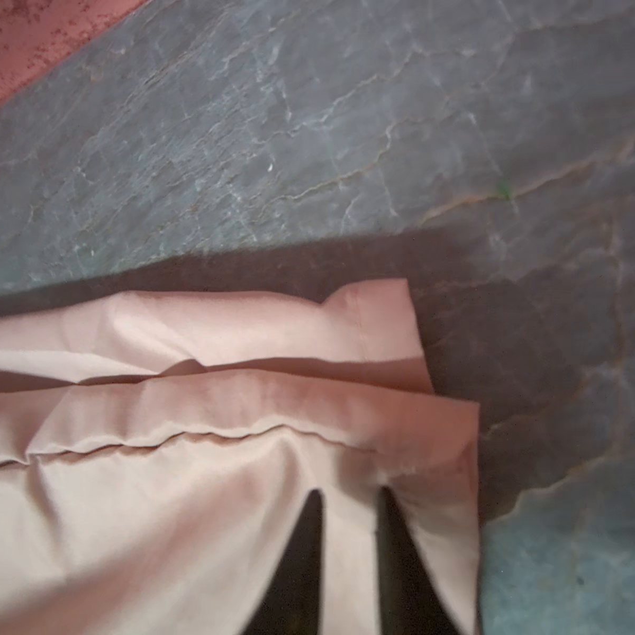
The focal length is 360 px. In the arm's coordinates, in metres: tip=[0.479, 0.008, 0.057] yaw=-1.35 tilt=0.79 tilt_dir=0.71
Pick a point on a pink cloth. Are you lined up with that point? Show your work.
Pink cloth: pixel (88, 457)
Spot straight below the gripper: (366, 494)
Offset right in the image ≈ -0.119 m
Offset up in the image ≈ 0.004 m
Image right, in the arm's axes = (cos(yaw), sin(yaw)) = (cos(-1.35), sin(-1.35)) = (0.219, -0.976)
Image up, in the arm's axes = (-sin(yaw), cos(yaw)) = (0.976, 0.219)
Move = offset right * image right + offset up * image up = -0.119 * (0.219, -0.976) + 0.004 * (0.976, 0.219) = (-0.022, 0.117) m
New position = tip + move = (0.479, 0.008) + (-0.022, 0.117) = (0.457, 0.125) m
Length of the move = sqrt((-0.022)^2 + 0.117^2) = 0.119 m
Lined up (within 0.02 m)? 0.119 >= 0.02, so no
